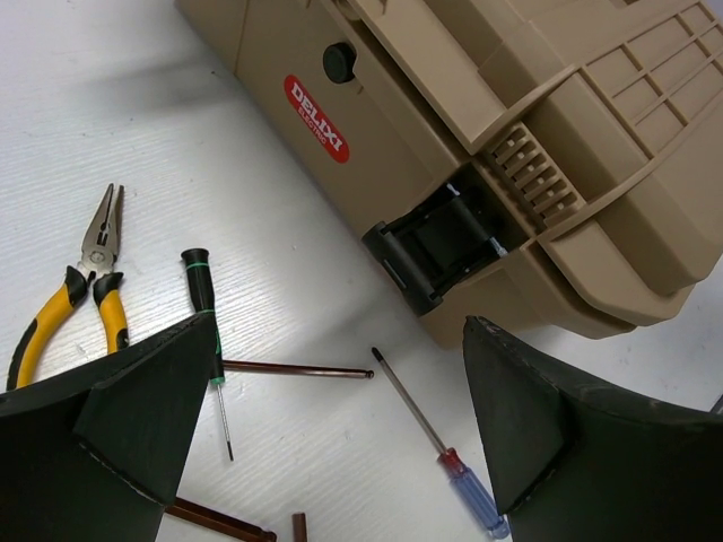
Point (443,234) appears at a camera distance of two hundred forty millimetres.
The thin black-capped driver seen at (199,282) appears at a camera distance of three hundred fourteen millimetres.
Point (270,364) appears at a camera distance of three hundred twenty-two millimetres.
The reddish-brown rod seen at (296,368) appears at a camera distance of three hundred twenty-eight millimetres.
